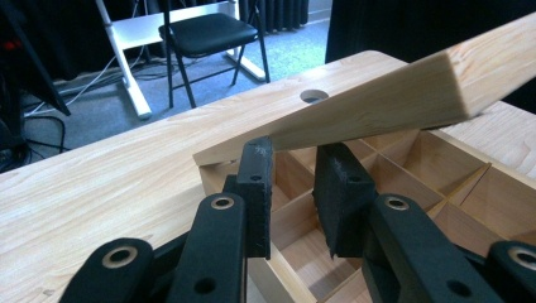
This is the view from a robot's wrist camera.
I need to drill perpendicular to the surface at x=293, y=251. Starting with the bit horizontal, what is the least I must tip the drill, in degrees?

87 deg.

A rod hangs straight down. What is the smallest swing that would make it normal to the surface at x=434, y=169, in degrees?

90 deg.

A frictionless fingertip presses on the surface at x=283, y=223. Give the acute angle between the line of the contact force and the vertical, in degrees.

90 deg.

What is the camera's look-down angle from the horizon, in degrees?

42 deg.

